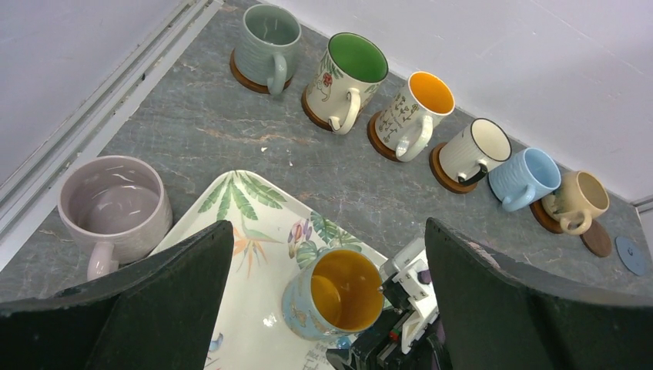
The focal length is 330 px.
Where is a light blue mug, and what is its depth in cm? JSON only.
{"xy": [524, 179], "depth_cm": 59.8}
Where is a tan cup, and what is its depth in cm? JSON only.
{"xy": [577, 203], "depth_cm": 61.8}
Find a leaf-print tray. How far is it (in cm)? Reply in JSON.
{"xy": [284, 234], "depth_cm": 46.0}
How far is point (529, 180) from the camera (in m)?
0.592
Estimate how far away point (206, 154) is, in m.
0.476
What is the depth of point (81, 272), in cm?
36.0
